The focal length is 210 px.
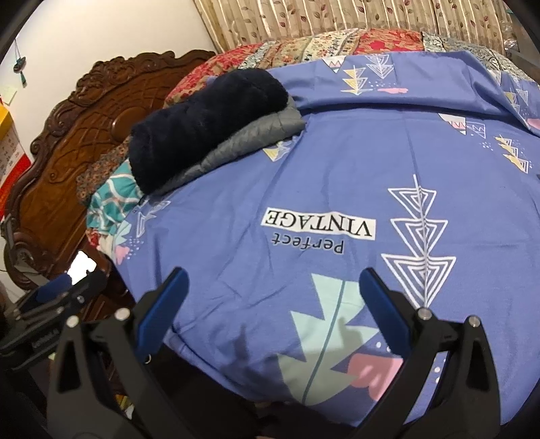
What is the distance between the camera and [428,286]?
0.169 meters

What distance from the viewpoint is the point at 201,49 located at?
1.064 meters

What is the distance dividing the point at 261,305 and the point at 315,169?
0.823 ft

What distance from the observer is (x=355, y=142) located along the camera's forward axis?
38.6cm

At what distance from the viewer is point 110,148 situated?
28.31 inches

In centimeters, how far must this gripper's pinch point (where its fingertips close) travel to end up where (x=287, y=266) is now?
13.0

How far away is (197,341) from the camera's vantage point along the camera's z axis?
0.216 metres

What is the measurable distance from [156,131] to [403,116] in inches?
25.03

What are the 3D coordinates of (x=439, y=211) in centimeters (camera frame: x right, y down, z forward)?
(23.4, -0.3, 22.2)

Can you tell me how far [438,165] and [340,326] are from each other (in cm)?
31.3

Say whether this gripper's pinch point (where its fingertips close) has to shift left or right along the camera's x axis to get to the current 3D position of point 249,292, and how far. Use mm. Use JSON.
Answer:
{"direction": "left", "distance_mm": 30}

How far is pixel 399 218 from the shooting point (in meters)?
0.244

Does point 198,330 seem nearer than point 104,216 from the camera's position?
Yes

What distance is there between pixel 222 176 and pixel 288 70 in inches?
17.61

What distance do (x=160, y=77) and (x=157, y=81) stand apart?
0.116 feet

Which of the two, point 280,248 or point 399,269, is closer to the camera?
point 399,269

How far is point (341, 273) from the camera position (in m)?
0.226

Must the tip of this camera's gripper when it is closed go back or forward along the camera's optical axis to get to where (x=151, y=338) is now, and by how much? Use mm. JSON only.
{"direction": "back", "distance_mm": 65}

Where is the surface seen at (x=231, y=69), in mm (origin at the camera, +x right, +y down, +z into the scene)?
(-174, -605, 710)

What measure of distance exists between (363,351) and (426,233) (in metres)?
0.164

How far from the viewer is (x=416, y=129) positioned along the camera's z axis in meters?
0.355

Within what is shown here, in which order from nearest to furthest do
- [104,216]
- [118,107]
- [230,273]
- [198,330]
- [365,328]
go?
[365,328] → [198,330] → [230,273] → [104,216] → [118,107]

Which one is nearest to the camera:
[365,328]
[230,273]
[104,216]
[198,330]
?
[365,328]

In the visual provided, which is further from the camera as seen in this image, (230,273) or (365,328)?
(230,273)

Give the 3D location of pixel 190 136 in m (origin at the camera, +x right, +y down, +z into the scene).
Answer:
(-0.206, -0.193, 0.469)

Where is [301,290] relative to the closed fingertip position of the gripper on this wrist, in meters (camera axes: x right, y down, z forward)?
(0.032, 0.052, 0.097)

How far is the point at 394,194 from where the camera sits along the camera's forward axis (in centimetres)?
27.4
